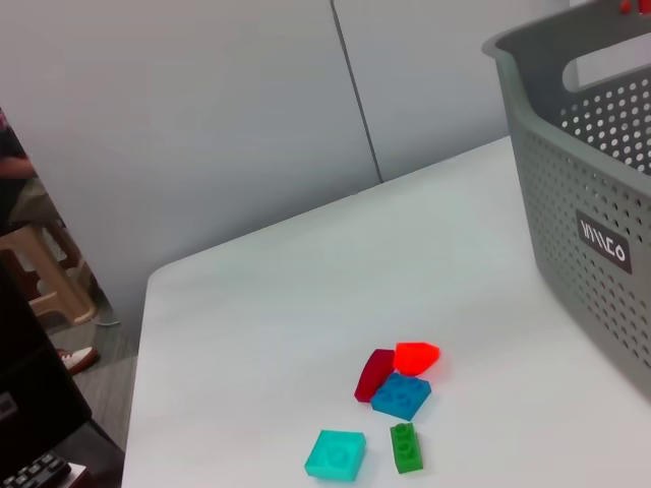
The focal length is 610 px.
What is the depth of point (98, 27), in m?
0.678
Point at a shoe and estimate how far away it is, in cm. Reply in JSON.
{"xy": [79, 360], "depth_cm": 181.2}
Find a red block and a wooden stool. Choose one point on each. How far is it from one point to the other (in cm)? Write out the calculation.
Red block: at (378, 368), depth: about 46.0 cm
Wooden stool: at (66, 297), depth: about 202.9 cm
Gap in the image plane: about 90.5 cm
Depth gap = 202.9 - 46.0 = 156.9 cm
Straight-line distance = sqrt(gap in the image plane^2 + depth gap^2) = sqrt(90.5^2 + 156.9^2) = 181.1 cm
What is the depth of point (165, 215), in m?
0.770
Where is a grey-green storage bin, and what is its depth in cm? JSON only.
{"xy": [561, 182], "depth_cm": 38.5}
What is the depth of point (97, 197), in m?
0.745
